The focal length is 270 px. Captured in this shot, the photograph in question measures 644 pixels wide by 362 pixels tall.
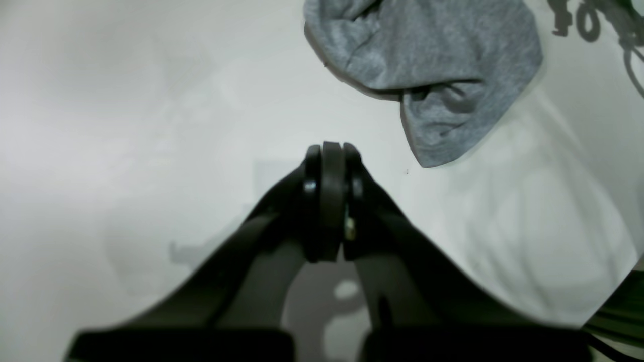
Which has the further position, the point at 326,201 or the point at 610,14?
the point at 610,14

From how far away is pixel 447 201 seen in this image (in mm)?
245

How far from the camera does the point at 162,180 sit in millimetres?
230

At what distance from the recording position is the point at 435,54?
23.8cm

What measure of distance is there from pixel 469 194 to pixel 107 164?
1.032ft

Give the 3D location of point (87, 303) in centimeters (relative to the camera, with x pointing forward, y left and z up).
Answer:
(21.3, 19.0, -9.5)

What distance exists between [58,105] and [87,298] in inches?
6.42

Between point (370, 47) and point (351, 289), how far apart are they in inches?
8.55

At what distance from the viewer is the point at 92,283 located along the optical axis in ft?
0.707

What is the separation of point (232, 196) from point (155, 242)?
7.2 centimetres

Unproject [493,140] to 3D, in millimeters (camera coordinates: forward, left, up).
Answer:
(253, -155, 40)

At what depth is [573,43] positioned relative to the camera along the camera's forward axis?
272 mm

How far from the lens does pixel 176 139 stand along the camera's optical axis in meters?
0.235

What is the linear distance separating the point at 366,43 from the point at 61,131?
0.903ft

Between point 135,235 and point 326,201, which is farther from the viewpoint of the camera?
point 135,235

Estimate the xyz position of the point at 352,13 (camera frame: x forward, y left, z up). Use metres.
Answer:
(0.248, -0.023, 0.155)

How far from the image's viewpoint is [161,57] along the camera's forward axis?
241 mm

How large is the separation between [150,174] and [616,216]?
1.375ft

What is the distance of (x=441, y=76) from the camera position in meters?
0.237

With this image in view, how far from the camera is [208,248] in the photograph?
225 millimetres
